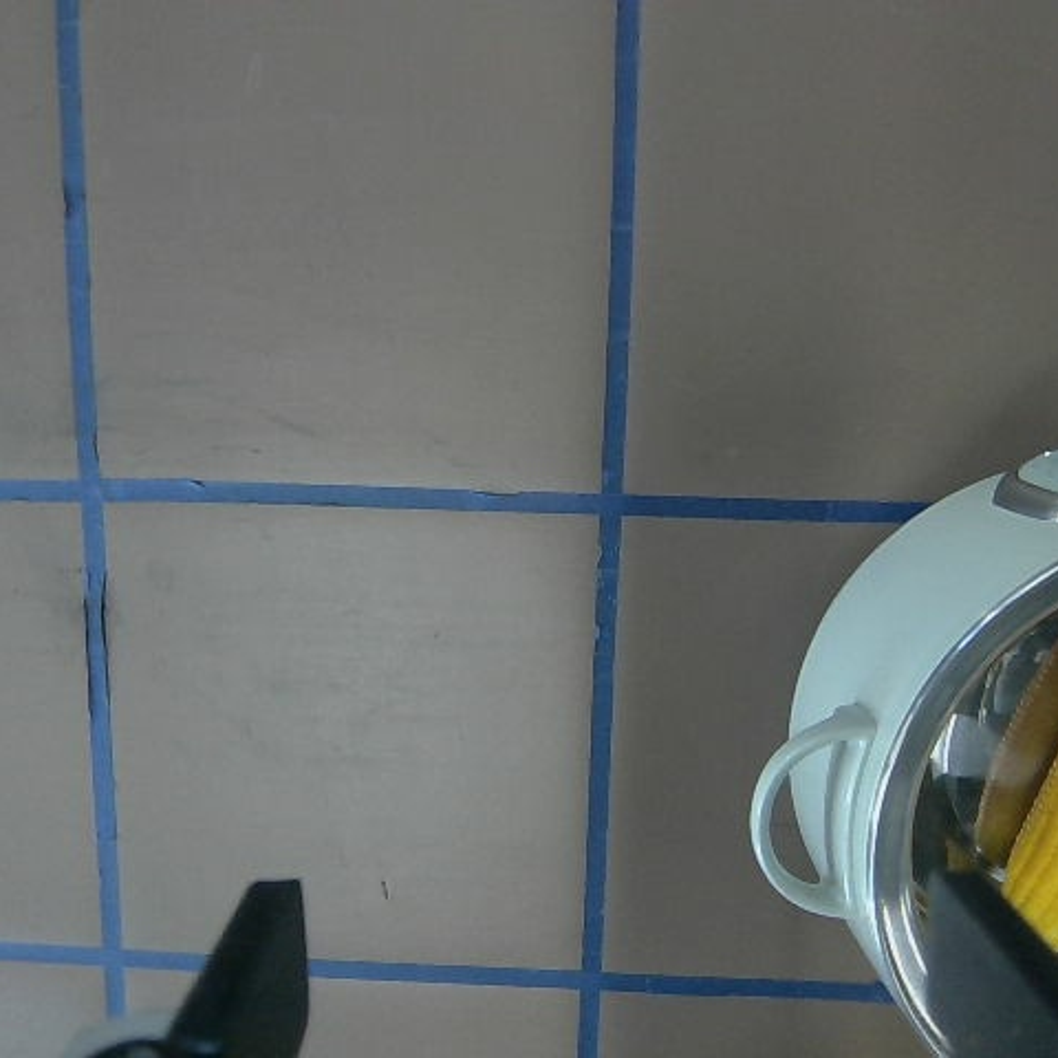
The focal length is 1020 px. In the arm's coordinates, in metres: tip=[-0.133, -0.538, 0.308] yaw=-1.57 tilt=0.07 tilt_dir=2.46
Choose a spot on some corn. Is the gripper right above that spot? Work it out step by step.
Corn: pixel (1054, 699)
Going straight down, the gripper lands at: (586, 549)
Error right in the image ≈ 0.195 m
Error up in the image ≈ -0.057 m
Image right, in the arm's axes = (cos(yaw), sin(yaw)) = (cos(-1.57), sin(-1.57)) = (0.001, -1.000)
Image up, in the arm's axes = (-sin(yaw), cos(yaw)) = (1.000, 0.001)
Move = error right * image right + error up * image up = 0.195 * (0.001, -1.000) + (-0.057) * (1.000, 0.001) = (-0.057, -0.195) m
Goal = tip + move = (-0.133, -0.538) + (-0.057, -0.195) = (-0.190, -0.733) m
Length of the move = sqrt((-0.057)^2 + (-0.195)^2) = 0.203 m
Lined up (within 0.02 m)? 0.203 >= 0.02, so no
